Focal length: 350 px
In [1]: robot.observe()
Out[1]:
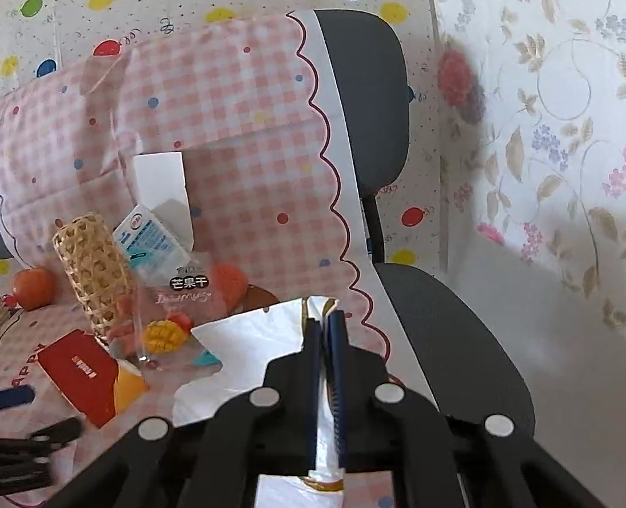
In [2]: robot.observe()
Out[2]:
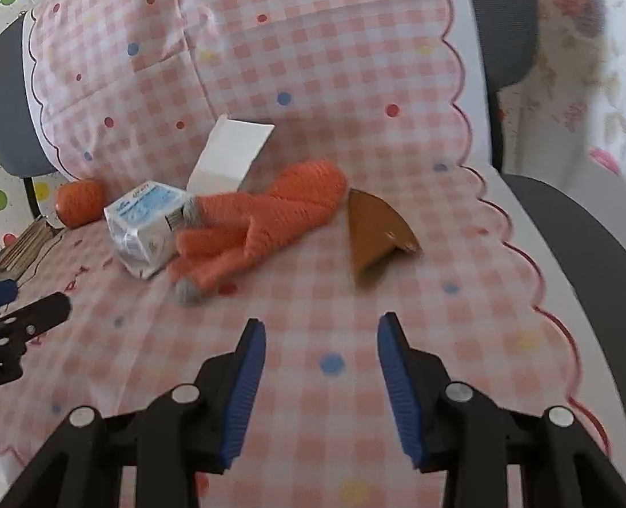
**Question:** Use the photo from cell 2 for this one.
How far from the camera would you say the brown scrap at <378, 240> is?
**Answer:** Approximately 261 millimetres.

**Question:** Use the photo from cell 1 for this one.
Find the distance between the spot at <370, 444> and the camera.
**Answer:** It's roughly 67 millimetres from the lens.

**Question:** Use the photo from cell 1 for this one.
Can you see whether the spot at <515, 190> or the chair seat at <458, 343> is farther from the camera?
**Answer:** It would be the spot at <515, 190>.

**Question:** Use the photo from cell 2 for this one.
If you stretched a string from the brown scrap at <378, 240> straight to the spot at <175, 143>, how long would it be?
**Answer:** approx 273 millimetres

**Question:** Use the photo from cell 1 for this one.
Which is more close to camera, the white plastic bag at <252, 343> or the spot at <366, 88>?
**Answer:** Closer: the white plastic bag at <252, 343>

